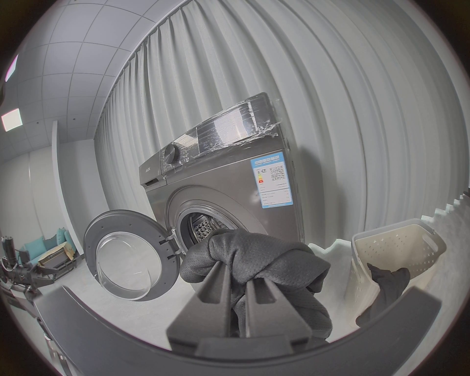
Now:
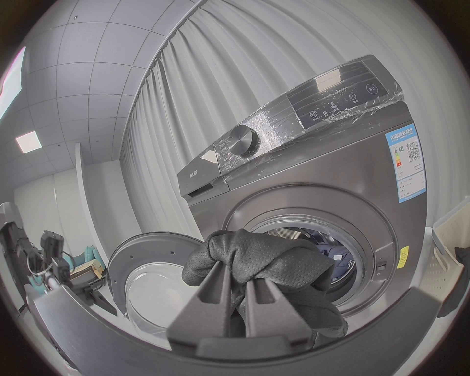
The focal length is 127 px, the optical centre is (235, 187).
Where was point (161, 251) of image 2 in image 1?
[123, 223]
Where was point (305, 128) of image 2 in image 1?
[202, 152]
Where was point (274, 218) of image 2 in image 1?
[191, 205]
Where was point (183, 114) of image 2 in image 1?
[157, 104]
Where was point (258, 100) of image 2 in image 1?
[222, 103]
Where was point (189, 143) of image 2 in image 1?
[159, 133]
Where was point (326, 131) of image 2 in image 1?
[213, 155]
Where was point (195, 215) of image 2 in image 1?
[149, 200]
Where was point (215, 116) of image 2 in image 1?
[183, 112]
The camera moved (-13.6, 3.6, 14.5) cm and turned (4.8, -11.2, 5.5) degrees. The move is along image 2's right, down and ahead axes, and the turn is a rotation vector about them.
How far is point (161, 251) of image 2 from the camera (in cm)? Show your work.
Match in image 1: (123, 223)
Lens distortion: too large to triangulate
Depth by eye ≈ 30.4 cm
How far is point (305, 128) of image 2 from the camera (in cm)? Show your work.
Match in image 1: (202, 152)
Lens distortion: too large to triangulate
Depth by eye ≈ 17.0 cm
